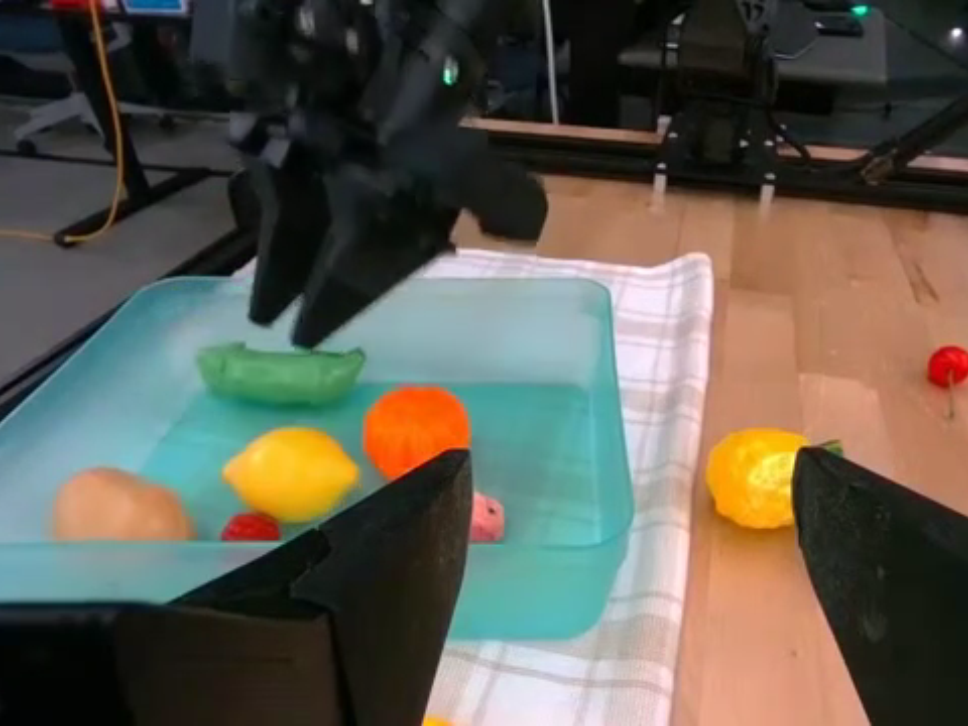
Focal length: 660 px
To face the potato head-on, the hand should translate 7.8 inches to the left and 3.3 inches down.
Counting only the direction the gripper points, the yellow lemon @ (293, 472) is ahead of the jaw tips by 6.1 inches.
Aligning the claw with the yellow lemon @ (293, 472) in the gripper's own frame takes 5.2 inches to the left and 3.3 inches down.
